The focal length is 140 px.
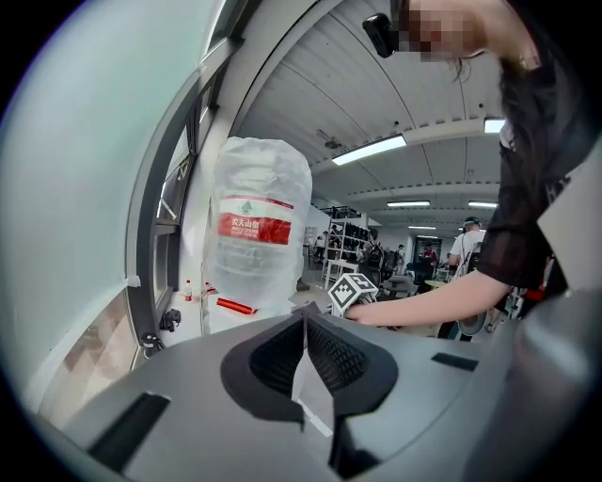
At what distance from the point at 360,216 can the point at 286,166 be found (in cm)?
510.6

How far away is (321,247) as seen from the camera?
4.39m

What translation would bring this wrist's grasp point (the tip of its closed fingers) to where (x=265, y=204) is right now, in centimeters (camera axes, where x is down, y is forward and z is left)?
(-13.8, 19.8, 9.2)

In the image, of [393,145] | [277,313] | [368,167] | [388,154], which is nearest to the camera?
[277,313]

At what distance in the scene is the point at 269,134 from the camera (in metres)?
2.15

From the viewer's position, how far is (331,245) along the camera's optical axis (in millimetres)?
4074

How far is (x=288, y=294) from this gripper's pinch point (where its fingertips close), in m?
0.33

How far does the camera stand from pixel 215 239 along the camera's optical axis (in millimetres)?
311

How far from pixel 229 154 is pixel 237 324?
412 mm

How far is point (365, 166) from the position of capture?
2673 mm

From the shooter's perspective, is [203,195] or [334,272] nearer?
[203,195]

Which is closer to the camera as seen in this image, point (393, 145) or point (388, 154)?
point (393, 145)

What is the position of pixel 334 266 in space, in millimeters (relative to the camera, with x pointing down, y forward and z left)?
(693, 3945, -877)

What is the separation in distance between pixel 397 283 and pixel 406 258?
3558mm

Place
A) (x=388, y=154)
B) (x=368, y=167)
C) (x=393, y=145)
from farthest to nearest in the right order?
1. (x=368, y=167)
2. (x=388, y=154)
3. (x=393, y=145)

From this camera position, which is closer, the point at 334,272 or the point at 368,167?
the point at 368,167

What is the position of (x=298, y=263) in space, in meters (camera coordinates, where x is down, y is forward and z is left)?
(0.061, 0.415, 0.014)

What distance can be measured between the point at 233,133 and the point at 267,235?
8.781 feet

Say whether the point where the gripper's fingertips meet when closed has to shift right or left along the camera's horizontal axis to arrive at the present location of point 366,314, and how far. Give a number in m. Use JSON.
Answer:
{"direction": "right", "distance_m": 0.128}

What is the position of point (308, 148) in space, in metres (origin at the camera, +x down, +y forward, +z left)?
(-1.823, 2.458, -0.090)

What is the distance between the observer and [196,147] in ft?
3.46

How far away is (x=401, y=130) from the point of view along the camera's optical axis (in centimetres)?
151.3

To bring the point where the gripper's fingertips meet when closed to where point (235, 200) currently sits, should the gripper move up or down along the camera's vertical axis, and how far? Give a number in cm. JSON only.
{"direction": "up", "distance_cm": 15.0}

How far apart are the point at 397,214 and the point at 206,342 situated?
18.348ft

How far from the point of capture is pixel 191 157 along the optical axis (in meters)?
1.13

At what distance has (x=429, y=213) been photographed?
3.89m

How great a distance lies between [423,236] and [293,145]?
5468mm
